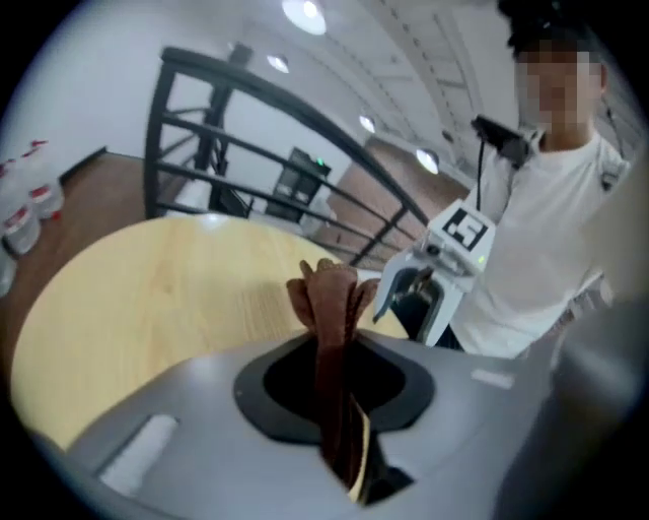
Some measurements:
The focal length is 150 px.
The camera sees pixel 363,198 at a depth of 4.12 m.
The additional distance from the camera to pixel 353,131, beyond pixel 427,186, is 1.06 m.
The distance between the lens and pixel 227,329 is 0.15 m.
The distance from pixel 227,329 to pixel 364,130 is 5.96 m.
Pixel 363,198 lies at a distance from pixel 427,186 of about 1.70 m.
